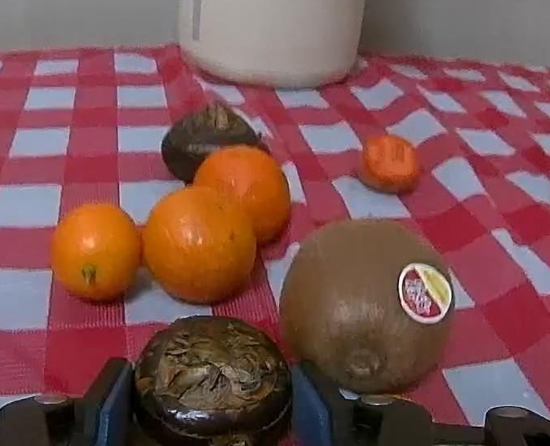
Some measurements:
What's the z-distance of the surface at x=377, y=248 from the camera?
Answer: I'd estimate 16.9 cm.
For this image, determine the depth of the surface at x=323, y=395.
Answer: About 11.6 cm from the camera.
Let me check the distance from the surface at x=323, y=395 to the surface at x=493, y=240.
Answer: Roughly 15.3 cm in a straight line.
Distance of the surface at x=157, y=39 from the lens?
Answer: Estimated at 47.0 cm.
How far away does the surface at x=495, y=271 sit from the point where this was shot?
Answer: About 22.8 cm.
